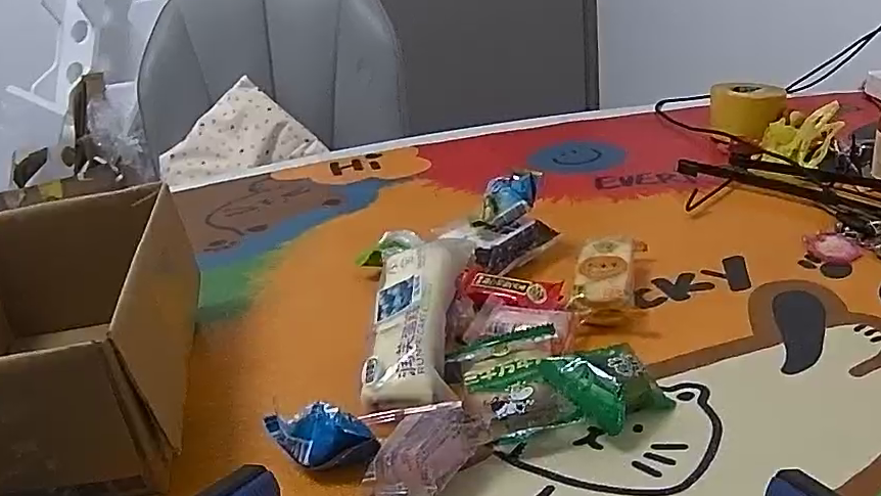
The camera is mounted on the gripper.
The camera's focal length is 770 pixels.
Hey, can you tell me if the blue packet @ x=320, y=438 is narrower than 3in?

yes

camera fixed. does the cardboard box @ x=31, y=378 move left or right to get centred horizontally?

right

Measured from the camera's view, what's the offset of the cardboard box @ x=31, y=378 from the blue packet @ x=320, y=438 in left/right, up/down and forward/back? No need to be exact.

left by 5in, up by 1in, back by 2in

